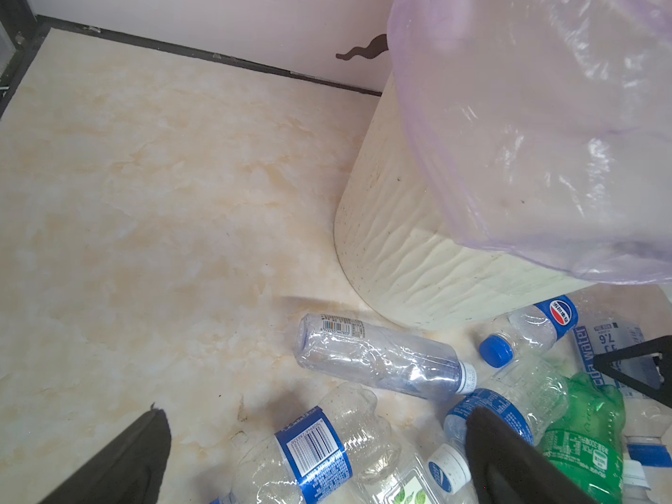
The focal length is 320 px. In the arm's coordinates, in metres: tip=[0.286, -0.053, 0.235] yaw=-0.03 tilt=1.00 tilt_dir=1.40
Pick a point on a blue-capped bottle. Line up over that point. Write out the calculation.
Blue-capped bottle: at (339, 445)
Going straight down, the gripper lands at: (257, 440)
Offset right in the picture ≈ 0.060 m
Offset up in the picture ≈ -0.004 m
Picture right, in the arm's axes = (cos(yaw), sin(yaw)) = (cos(-0.03), sin(-0.03)) = (1.000, -0.030)
Picture up, in the arm's axes = (-sin(yaw), cos(yaw)) = (0.030, 1.000)
Move = offset right × picture right + offset up × picture up = 0.060 × (1.000, -0.030) + (-0.004) × (0.030, 1.000) = (0.060, -0.006) m
Target = tip + move = (0.286, -0.053) + (0.060, -0.006) = (0.346, -0.059) m
Length of the move = √(0.060² + (-0.006)²) = 0.060 m
Lined up before the move (within 0.02 m)? 0.060 ≥ 0.02, so no
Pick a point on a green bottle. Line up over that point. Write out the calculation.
Green bottle: at (581, 441)
Going straight down, the gripper lands at: (257, 440)
Offset right in the picture ≈ 0.310 m
Offset up in the picture ≈ -0.005 m
Picture right, in the arm's axes = (cos(yaw), sin(yaw)) = (cos(-0.03), sin(-0.03)) = (1.000, -0.030)
Picture up, in the arm's axes = (-sin(yaw), cos(yaw)) = (0.030, 1.000)
Move = offset right × picture right + offset up × picture up = 0.310 × (1.000, -0.030) + (-0.005) × (0.030, 1.000) = (0.310, -0.014) m
Target = tip + move = (0.286, -0.053) + (0.310, -0.014) = (0.596, -0.067) m
Length of the move = √(0.310² + (-0.014)²) = 0.310 m
Lined up before the move (within 0.02 m)? 0.310 ≥ 0.02, so no
